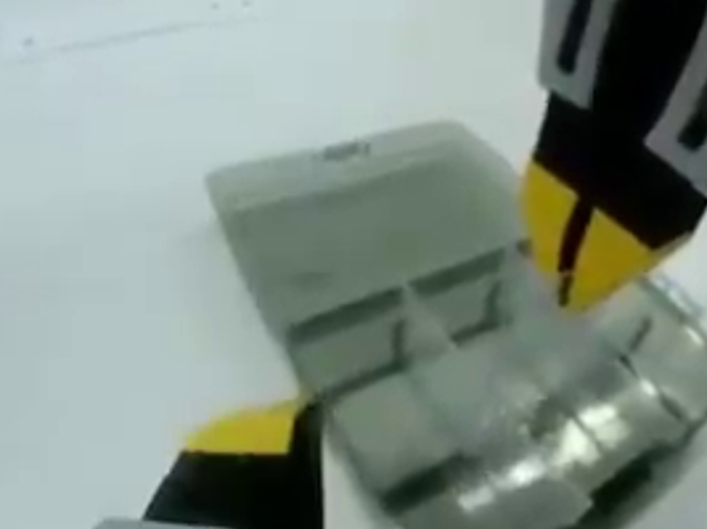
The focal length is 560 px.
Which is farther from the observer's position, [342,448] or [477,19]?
[477,19]

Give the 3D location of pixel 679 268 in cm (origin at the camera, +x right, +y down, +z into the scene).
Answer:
(19.9, 0.7, 30.8)

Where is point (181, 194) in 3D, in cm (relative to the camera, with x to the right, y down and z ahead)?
(-10.8, -3.7, 33.4)

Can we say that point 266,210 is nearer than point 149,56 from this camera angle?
Yes

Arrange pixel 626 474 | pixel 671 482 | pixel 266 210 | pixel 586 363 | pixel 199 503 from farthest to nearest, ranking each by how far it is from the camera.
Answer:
pixel 266 210, pixel 586 363, pixel 671 482, pixel 626 474, pixel 199 503

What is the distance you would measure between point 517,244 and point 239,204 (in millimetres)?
147

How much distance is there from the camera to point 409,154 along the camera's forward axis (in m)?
0.339

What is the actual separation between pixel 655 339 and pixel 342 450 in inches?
6.12

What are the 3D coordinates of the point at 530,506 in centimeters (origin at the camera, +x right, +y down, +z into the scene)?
(6.5, 10.4, 21.5)

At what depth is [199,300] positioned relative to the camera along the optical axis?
28.4cm

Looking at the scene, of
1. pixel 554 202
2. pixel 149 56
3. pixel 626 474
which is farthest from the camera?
pixel 149 56

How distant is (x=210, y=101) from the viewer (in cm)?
40.1

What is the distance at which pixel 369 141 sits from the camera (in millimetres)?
332

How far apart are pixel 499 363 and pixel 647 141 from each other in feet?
0.542

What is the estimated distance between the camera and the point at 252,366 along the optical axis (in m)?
0.261

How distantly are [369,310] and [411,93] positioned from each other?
0.814 feet

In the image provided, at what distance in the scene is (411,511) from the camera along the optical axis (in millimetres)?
215

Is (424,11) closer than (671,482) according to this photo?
No

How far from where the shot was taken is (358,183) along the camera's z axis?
0.326 metres

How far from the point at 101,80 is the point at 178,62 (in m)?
0.070

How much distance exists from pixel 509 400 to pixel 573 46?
0.559 ft

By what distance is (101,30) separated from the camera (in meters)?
0.472

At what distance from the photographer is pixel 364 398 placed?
0.251 meters
